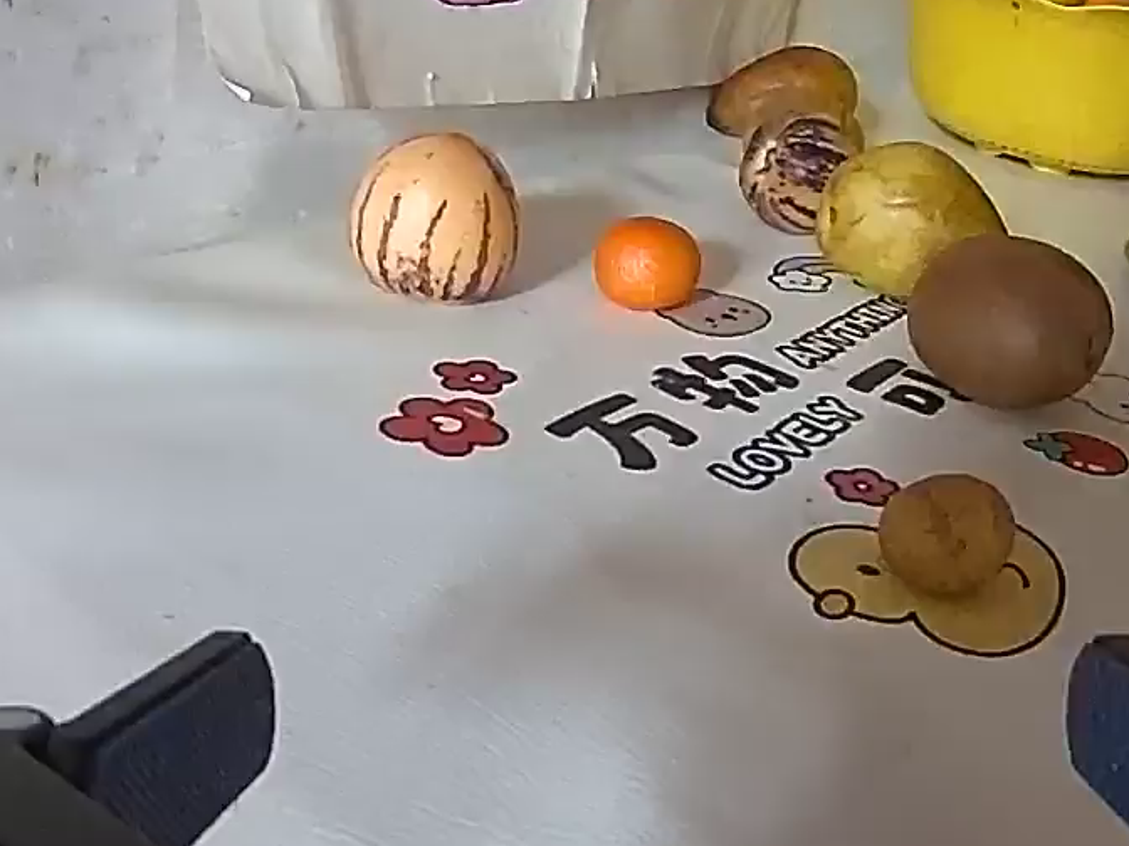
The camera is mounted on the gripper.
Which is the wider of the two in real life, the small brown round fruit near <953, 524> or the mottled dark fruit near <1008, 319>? mottled dark fruit
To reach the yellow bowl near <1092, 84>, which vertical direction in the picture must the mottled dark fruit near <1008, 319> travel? up
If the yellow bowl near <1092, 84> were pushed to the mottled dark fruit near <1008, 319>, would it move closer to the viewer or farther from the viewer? closer
